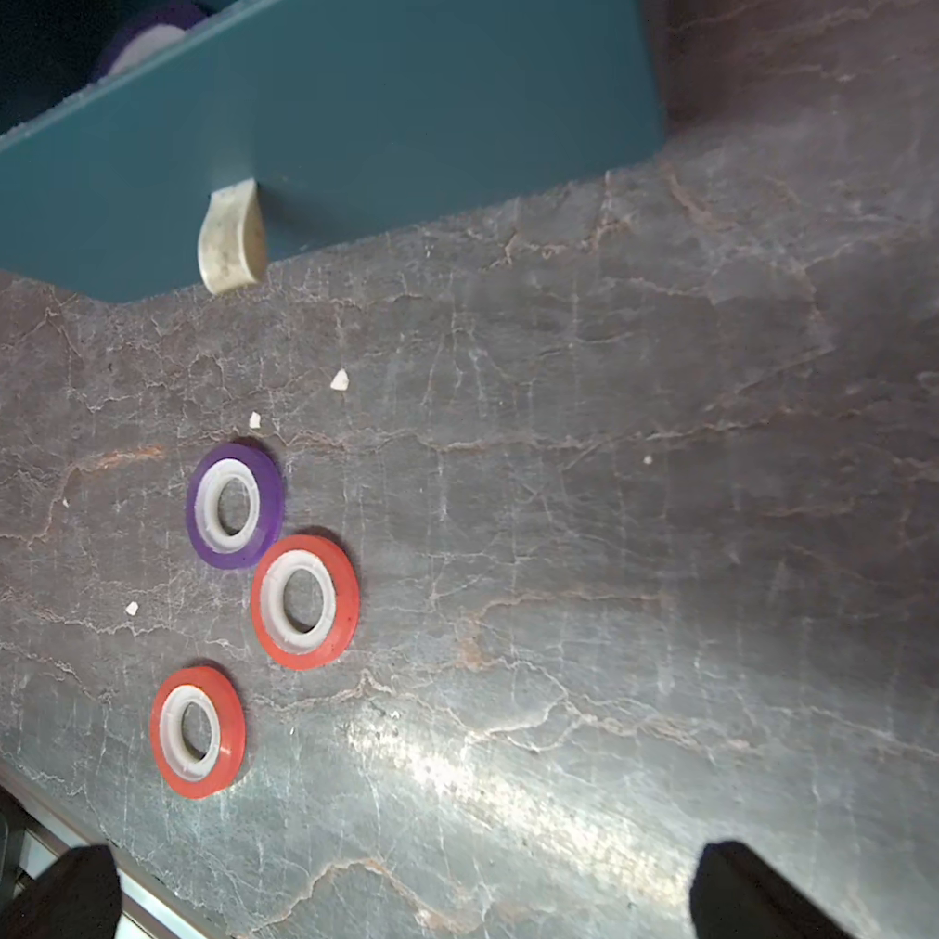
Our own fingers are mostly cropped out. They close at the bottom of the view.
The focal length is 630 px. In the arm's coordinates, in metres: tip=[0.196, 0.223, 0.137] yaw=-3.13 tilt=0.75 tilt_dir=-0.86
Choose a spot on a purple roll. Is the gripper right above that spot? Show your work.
Purple roll: pixel (236, 463)
Where the gripper would land: (601, 727)
Offset right in the picture ≈ -0.155 m
Offset up in the picture ≈ 0.093 m
Picture right, in the arm's axes = (cos(yaw), sin(yaw)) = (cos(-3.13), sin(-3.13)) = (-1.000, -0.012)
Picture up, in the arm's axes = (-sin(yaw), cos(yaw)) = (0.012, -1.000)
Move = offset right * picture right + offset up * picture up = -0.155 * (-1.000, -0.012) + 0.093 * (0.012, -1.000) = (0.156, -0.091) m
Target = tip + move = (0.196, 0.223) + (0.156, -0.091) = (0.352, 0.132) m
Distance to move = sqrt(0.156^2 + (-0.091)^2) = 0.181 m
Lined up (within 0.02 m)? 0.181 >= 0.02, so no
